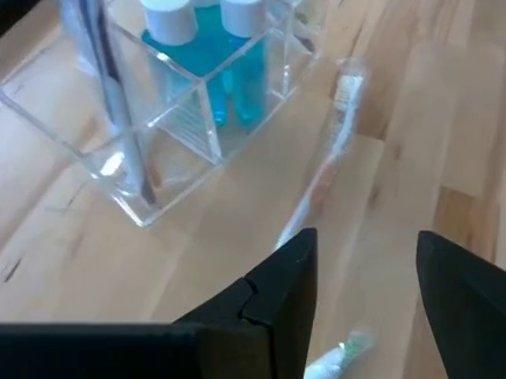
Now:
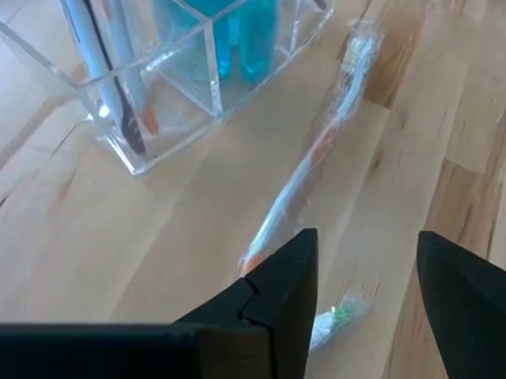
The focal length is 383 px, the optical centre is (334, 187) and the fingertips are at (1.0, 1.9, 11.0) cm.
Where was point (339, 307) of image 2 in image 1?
[348, 343]
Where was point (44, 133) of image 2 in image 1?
[54, 194]
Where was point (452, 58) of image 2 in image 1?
[440, 86]
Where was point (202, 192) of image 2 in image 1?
[209, 237]
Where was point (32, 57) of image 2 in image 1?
[39, 128]
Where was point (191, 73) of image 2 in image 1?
[189, 125]
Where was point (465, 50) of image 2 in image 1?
[453, 77]
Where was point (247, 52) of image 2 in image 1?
[242, 100]
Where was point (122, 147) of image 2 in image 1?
[128, 201]
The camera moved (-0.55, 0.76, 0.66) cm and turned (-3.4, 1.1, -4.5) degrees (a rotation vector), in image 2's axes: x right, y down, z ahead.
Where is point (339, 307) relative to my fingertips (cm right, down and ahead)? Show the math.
Match in image 1: (348, 343)
Lens distortion: small
Corrected for the turn = (348, 343) rotated by (3.4, -1.1, 4.5) degrees = (329, 317)
Shift in x = 329 - 339 = -10 px
Pixels from centre = 329 - 334 = -5 px
Depth = (focal length · move right - pixels from centre · move ahead) / shift = (383 · (-0.55) - (-5) · 0.66) / (-10) = (-210.65 - (-3.3)) / (-10) = -207.35 / (-10) = 20.7 cm
Right of the camera = (x - centre x) · depth / focal length = (339 - 334) · 20.7 / 383 = 0.3 cm
Down from the camera = (y - centre y) · depth / focal length = (307 - 187) · 20.7 / 383 = 6.5 cm
From the fingertips = (right, down, depth) - fingertips = (0.3, 6.5, 20.7) - (1.0, 1.9, 11.0) = (-0.7, 4.6, 9.7) cm
Between the fingers? no
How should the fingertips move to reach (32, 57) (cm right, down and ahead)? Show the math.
Match in image 1: (39, 128)
Lens distortion: small, but the shift is too small to rely on once the turn is undone
Estimated depth ≈ 22.6 cm
Right of the camera ≈ -18.1 cm
Down from the camera ≈ -7.8 cm
From the fingertips = (right, down, depth) - fingertips = (-18.1, -7.8, 22.6) - (1.0, 1.9, 11.0) = (-19.1, -9.7, 11.6) cm
Between the fingers? no
